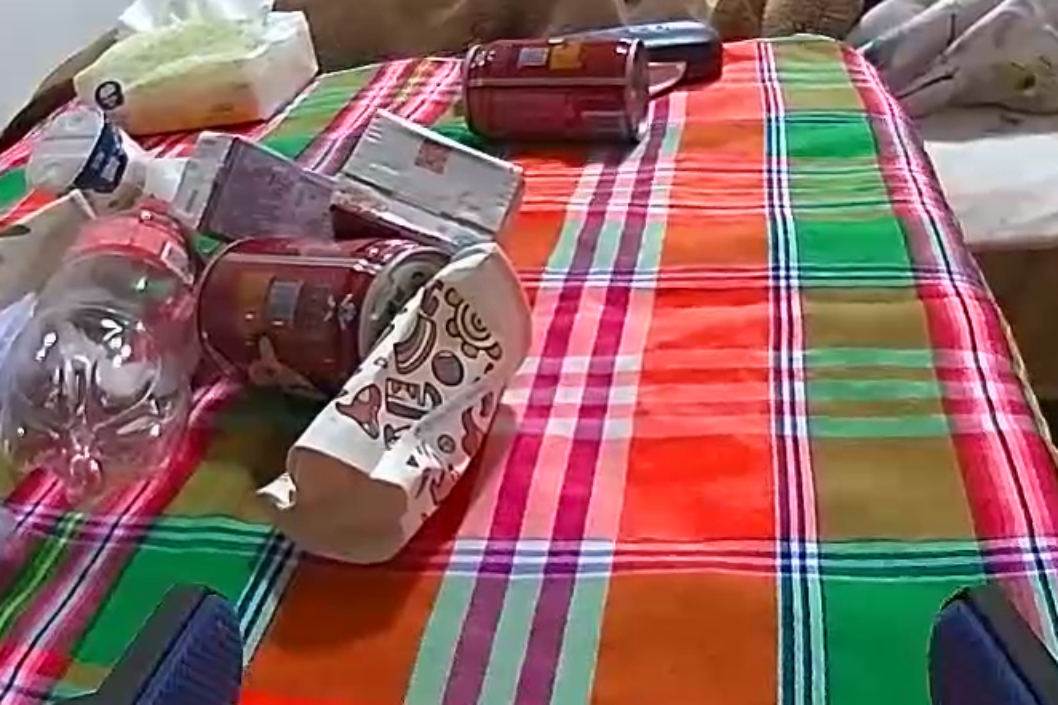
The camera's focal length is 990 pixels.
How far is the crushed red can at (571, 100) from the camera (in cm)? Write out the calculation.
True size: about 5.0 cm
Opposite edges: (571, 139), (572, 36)
Apparent size = sqrt((572 - 571)^2 + (139 - 36)^2) = 103 px
Distance = focal length * true size / apparent size = 990 * 5.0 / 103 = 48.1 cm
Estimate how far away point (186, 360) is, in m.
0.30
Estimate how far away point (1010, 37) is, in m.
0.70
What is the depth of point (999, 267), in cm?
65.0
